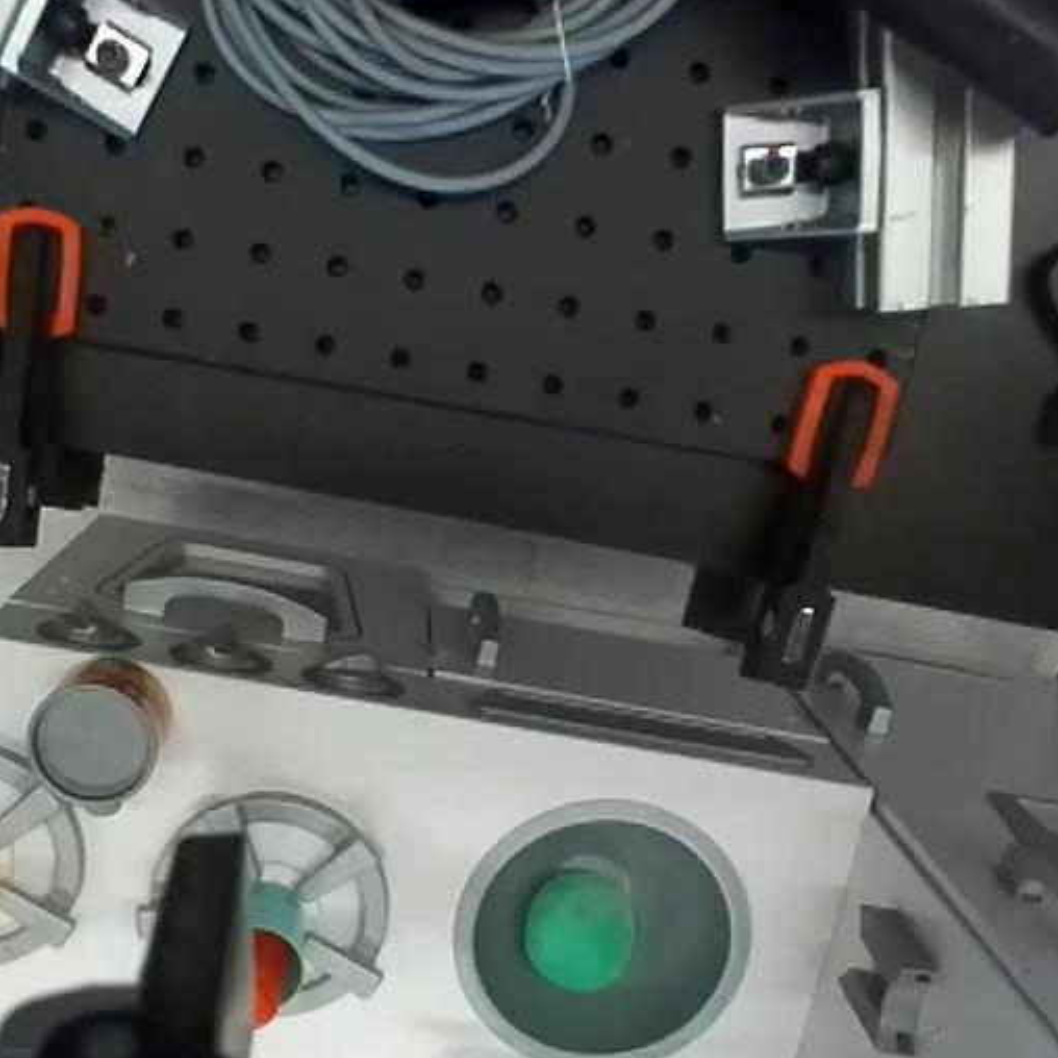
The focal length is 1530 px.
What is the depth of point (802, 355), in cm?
50.5
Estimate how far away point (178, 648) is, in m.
0.869
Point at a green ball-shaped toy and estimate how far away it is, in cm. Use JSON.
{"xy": [580, 934], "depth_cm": 84.7}
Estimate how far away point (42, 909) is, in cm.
87.7
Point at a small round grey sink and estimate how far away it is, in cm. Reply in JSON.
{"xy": [692, 952], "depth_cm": 84.9}
